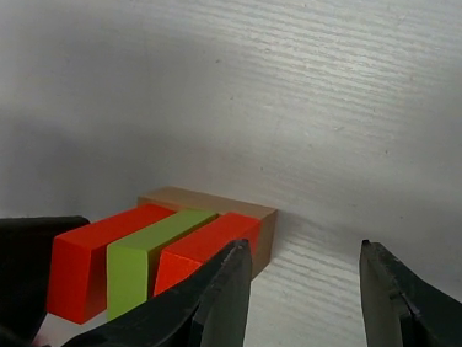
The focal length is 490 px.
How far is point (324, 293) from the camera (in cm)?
19.9
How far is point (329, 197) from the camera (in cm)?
19.3
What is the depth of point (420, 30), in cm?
17.5
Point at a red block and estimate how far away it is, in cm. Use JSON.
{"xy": [76, 284], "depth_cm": 13.8}
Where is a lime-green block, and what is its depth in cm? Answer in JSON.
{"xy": [133, 256], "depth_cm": 13.2}
